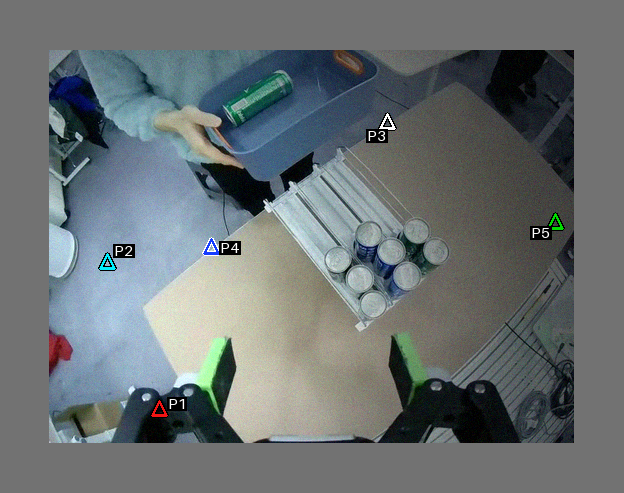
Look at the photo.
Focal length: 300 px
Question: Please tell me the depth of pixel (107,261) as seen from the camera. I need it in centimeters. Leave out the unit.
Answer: 171.4

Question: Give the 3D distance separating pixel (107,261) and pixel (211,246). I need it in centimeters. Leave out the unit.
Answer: 84.3

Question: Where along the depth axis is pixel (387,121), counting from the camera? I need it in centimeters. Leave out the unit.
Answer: 182.0

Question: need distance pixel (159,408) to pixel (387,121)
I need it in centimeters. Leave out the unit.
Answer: 203.8

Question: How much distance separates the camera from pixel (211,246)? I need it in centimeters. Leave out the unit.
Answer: 168.3

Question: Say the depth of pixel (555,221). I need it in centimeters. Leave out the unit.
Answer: 63.3

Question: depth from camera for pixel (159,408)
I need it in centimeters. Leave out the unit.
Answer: 8.6

